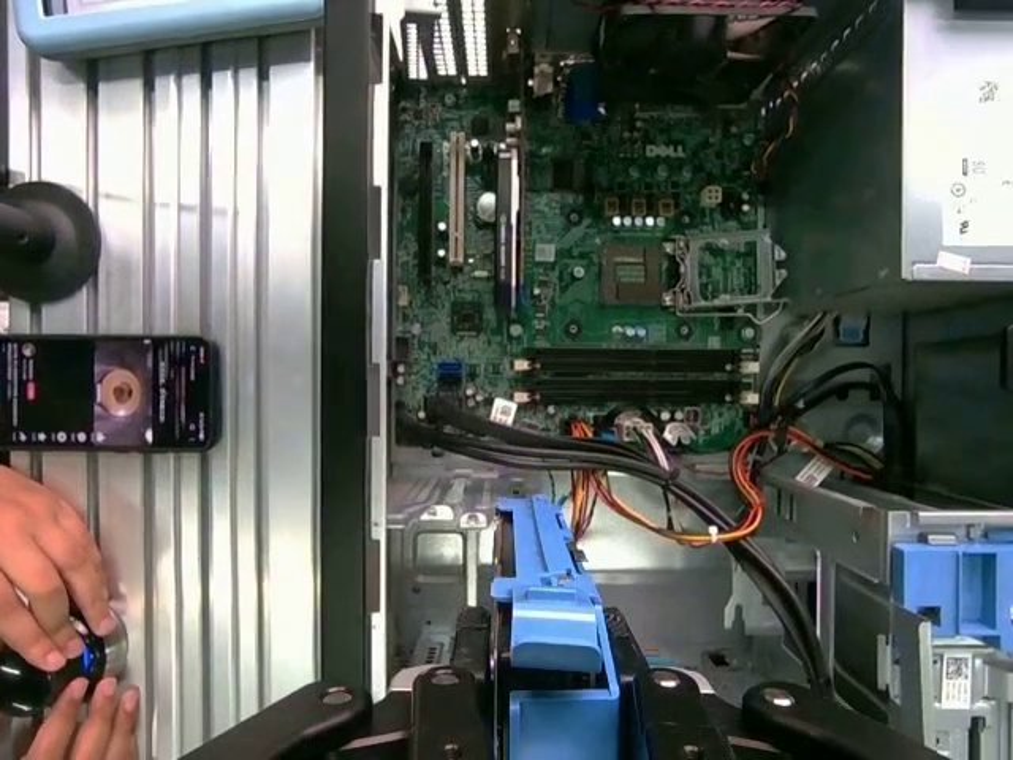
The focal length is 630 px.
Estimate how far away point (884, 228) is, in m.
0.294
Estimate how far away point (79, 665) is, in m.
0.400
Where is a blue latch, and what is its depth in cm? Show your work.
Location: (550, 592)
Edges: (492, 587), (592, 584)
Apparent span = √((592 − 492)² + (587 − 584)²) = 100 px
True span ≈ 2.4 cm
Distance = focal length × true span / apparent span = 630 × 2.4 / 100 = 15.1 cm
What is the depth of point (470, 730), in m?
0.092
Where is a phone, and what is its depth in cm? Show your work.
Location: (79, 391)
Edges: (109, 448), (110, 336)
Apparent span = √((110 − 109)² + (448 − 336)²) = 112 px
True span ≈ 7.7 cm
Distance = focal length × true span / apparent span = 630 × 7.7 / 112 = 43.3 cm
